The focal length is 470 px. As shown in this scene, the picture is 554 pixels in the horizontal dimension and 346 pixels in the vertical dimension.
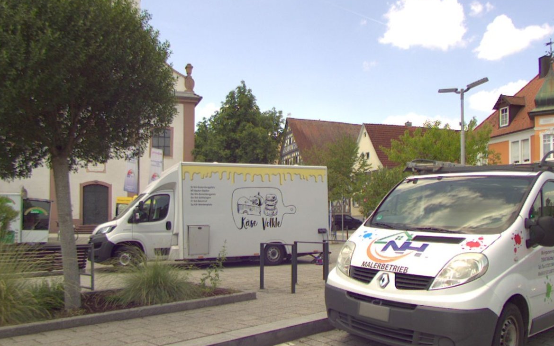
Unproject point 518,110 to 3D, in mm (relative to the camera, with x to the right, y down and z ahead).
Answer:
(18456, -4569, 37063)

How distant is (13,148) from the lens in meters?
6.11

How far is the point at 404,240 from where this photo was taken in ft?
15.7

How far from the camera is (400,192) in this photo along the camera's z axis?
580 cm

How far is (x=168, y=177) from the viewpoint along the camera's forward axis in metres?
12.3

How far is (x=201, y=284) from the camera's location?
26.2 feet

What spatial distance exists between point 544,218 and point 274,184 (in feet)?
30.0

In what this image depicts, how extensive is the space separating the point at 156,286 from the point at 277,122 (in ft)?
115

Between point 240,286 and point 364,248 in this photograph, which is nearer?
point 364,248

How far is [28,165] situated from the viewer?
6.37 meters

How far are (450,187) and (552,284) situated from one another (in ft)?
6.21

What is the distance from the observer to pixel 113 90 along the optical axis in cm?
567

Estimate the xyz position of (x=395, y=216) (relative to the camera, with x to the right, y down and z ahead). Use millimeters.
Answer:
(1380, 488, 5487)

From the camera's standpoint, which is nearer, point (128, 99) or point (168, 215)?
point (128, 99)

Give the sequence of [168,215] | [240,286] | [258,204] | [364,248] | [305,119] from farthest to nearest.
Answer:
[305,119]
[258,204]
[168,215]
[240,286]
[364,248]

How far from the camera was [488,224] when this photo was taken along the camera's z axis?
179 inches

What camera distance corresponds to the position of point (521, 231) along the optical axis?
14.7 feet

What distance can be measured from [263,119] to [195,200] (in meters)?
28.2

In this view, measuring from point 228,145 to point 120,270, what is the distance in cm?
3412

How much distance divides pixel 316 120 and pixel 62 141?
210ft

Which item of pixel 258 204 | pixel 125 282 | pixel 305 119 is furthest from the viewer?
pixel 305 119

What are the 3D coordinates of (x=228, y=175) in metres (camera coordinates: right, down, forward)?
(-1.32, 0.08, 12.80)

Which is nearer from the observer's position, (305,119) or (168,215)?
(168,215)
